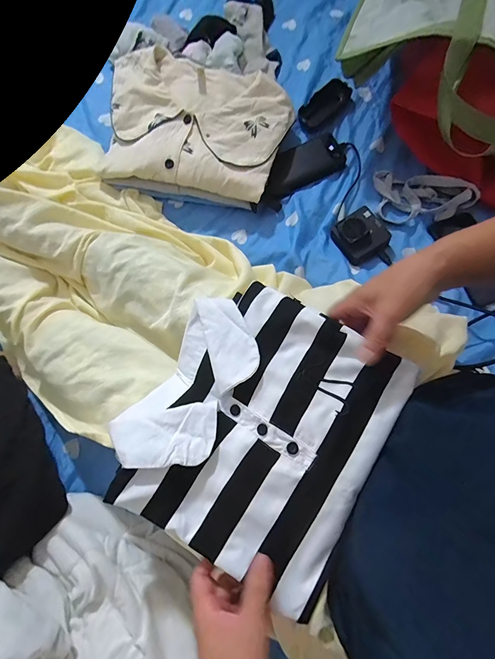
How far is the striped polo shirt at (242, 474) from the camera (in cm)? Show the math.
Edges: (331, 318), (201, 557)
Physical span ≈ 29.8 cm
Span in the image = √((331 - 201)² + (557 - 318)²) = 272 px
Focal length ≈ 320 px
Depth = focal length · physical span / span in the image = 320 · 29.8 / 272 = 35.1 cm
